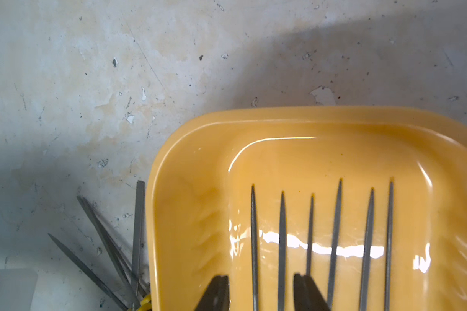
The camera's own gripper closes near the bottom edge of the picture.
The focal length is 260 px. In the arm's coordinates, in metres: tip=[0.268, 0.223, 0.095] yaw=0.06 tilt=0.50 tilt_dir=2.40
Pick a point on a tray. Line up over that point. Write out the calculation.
Tray: pixel (182, 237)
Where the gripper would land: (300, 210)
Error right in the picture ≈ -0.064 m
Error up in the picture ≈ -0.009 m
Picture right, in the arm's axes = (cos(yaw), sin(yaw)) = (cos(0.06), sin(0.06)) = (0.998, 0.060)
Picture up, in the arm's axes = (-sin(yaw), cos(yaw)) = (-0.060, 0.998)
Move = error right · picture right + error up · picture up = -0.064 · (0.998, 0.060) + (-0.009) · (-0.060, 0.998) = (-0.063, -0.013) m
Goal = tip + move = (0.268, 0.223) + (-0.063, -0.013) = (0.205, 0.210) m
Length of the move = √((-0.063)² + (-0.013)²) = 0.064 m
Lined up before the move (within 0.02 m)? 0.064 ≥ 0.02, so no
